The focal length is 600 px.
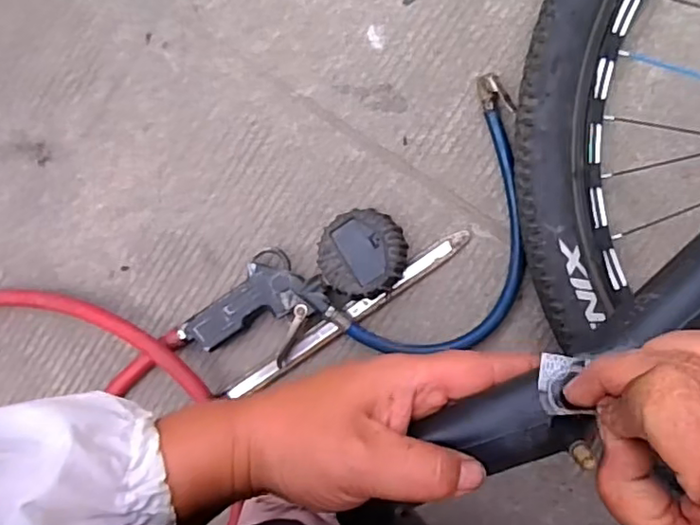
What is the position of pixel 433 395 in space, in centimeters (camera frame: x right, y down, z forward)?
(3.8, 5.9, 26.6)

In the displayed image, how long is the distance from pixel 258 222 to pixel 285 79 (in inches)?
4.88

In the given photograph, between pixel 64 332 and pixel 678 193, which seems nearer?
pixel 678 193

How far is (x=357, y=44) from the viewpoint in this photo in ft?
1.668

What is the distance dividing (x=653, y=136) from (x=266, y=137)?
0.319 meters

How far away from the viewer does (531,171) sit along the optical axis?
1.432 feet

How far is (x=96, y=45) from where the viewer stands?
21.84 inches

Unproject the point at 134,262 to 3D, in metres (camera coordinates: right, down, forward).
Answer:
(-0.189, 0.000, 0.552)

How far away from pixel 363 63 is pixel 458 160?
0.114 meters

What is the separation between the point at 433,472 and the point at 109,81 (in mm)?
466

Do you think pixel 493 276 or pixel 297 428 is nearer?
pixel 297 428

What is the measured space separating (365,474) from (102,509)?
110 mm

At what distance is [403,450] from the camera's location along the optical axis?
24.6 cm

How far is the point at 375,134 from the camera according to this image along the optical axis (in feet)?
1.663

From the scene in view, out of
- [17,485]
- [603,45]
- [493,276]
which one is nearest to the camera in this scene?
[17,485]

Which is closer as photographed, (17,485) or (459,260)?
(17,485)

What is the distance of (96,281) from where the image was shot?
1.826ft

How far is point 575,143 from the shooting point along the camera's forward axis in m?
0.434

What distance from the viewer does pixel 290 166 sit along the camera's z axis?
0.530 m

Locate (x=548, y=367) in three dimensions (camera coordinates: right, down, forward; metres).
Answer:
(0.089, 0.047, 0.261)

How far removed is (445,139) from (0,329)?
0.436m

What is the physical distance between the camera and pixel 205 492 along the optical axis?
268 mm

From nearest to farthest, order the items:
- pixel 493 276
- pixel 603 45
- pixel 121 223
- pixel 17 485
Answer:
pixel 17 485 → pixel 603 45 → pixel 493 276 → pixel 121 223
